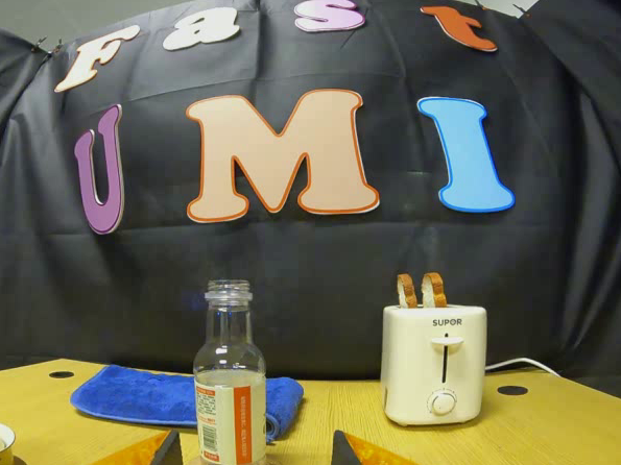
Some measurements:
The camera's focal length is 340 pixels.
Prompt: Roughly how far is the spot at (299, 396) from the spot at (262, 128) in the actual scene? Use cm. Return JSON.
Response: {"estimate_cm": 58.0}

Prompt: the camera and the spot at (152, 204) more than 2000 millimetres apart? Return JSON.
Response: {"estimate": false}

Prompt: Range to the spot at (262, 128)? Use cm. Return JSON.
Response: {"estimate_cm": 66.9}

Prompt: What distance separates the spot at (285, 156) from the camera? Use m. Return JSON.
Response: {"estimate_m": 0.650}

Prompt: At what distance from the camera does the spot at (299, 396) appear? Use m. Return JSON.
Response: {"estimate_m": 0.431}

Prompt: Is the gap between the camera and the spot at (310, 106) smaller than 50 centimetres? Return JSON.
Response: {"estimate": false}

